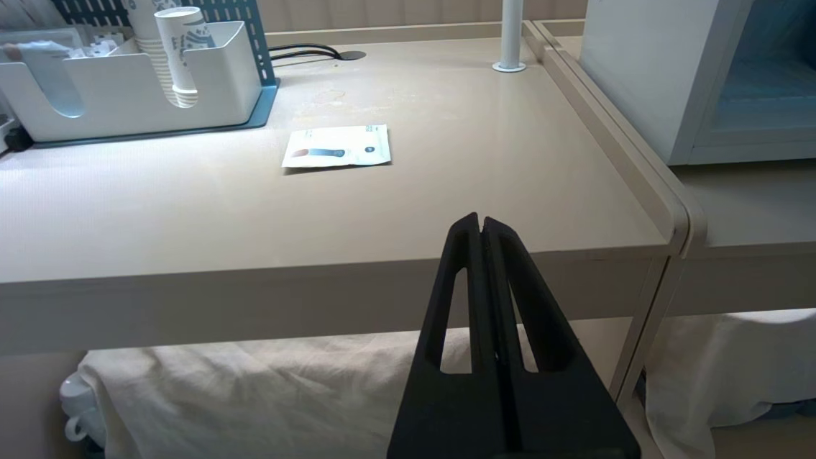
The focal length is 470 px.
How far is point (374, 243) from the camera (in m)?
0.426
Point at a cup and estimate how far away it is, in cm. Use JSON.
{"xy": [182, 25], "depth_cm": 56.3}
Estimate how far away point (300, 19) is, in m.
0.918
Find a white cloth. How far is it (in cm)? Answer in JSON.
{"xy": [738, 362], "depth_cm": 70.8}
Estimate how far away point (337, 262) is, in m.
0.408
